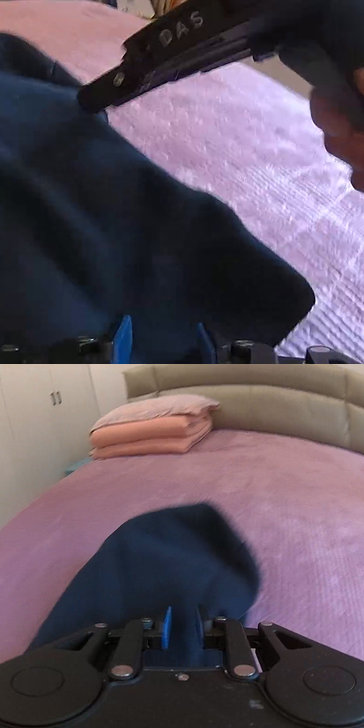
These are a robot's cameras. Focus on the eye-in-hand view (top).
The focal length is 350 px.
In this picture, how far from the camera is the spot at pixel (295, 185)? about 48.0 centimeters
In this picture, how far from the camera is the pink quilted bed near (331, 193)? about 50.2 centimeters
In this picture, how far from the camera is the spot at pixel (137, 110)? about 52.9 centimeters
